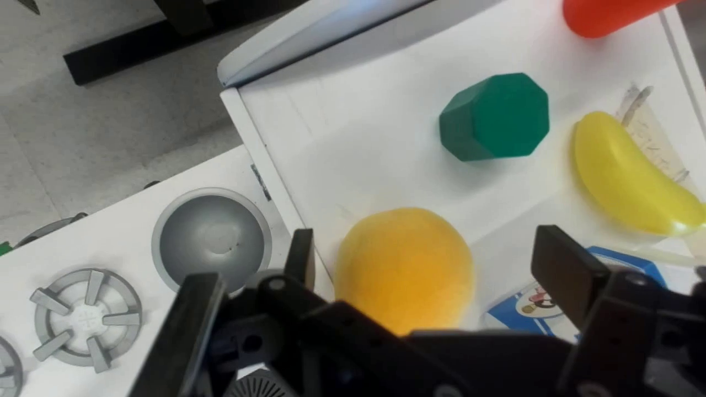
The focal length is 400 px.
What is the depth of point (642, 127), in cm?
23.8
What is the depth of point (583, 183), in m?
0.230
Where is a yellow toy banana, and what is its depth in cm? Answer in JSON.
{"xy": [631, 176], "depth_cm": 21.2}
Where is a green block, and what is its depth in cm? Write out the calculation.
Position in the image: (511, 117)
Endpoints: (438, 122), (549, 112)
Apparent size = √((549 - 438)² + (122 - 112)²) = 111 px
True size ≈ 5.3 cm
Distance = focal length × true size / apparent size = 400 × 5.3 / 111 = 19.1 cm
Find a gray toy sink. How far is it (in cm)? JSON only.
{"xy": [212, 234], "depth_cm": 61.6}
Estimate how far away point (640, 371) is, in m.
0.076
